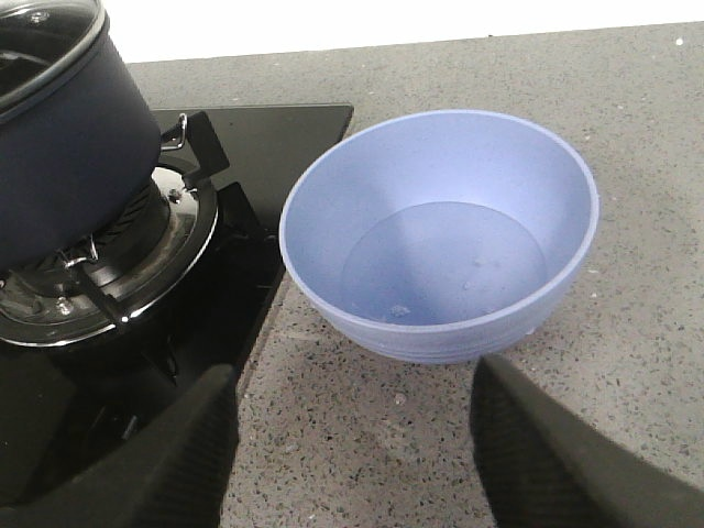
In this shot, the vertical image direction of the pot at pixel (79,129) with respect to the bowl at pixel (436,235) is up.
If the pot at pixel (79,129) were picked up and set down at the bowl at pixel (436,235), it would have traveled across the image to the right.
